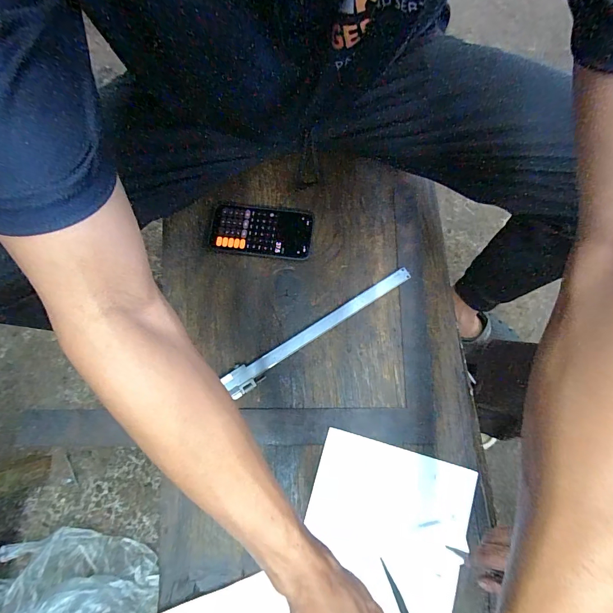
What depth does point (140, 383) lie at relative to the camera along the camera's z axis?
0.21m

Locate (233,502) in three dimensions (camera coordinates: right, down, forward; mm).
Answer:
(-54, 144, 252)

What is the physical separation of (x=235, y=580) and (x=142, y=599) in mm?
428

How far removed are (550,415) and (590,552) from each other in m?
0.06

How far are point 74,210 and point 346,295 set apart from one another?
1.347ft

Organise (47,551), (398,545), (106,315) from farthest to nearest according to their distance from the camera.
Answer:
1. (47,551)
2. (398,545)
3. (106,315)

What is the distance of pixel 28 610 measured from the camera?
689 mm

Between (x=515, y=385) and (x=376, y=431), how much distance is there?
0.36 metres

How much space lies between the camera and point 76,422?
50.1 cm

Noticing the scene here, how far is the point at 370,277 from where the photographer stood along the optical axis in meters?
0.56

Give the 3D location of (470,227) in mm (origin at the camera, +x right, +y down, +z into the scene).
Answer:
(416, -200, 866)

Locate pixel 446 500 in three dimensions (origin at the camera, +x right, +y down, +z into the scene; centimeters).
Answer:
(20.2, 28.0, 49.5)

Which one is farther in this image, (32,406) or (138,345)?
(32,406)

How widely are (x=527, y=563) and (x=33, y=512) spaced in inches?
41.22

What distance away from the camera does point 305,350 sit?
53.2cm

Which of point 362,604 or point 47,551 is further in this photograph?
point 47,551

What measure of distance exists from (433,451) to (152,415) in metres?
0.43

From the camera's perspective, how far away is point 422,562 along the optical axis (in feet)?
1.61

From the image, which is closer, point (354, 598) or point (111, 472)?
point (354, 598)

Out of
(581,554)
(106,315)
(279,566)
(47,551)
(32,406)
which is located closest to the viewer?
(581,554)

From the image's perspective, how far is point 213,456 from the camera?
241mm

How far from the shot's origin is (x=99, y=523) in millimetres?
780

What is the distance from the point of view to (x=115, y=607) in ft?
2.30
